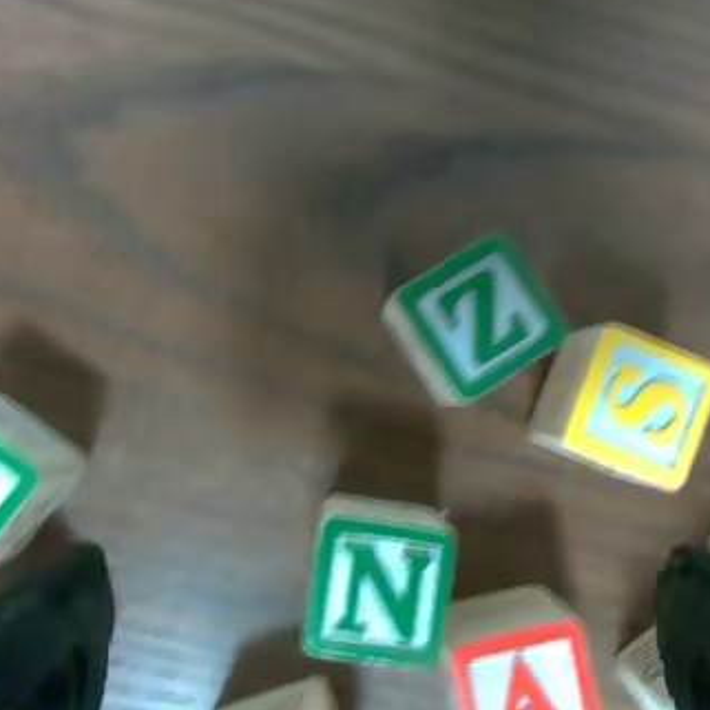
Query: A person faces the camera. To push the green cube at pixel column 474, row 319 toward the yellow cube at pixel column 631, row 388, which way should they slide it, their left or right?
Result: left
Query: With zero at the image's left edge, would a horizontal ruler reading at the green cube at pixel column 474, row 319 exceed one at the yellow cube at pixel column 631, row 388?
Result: no
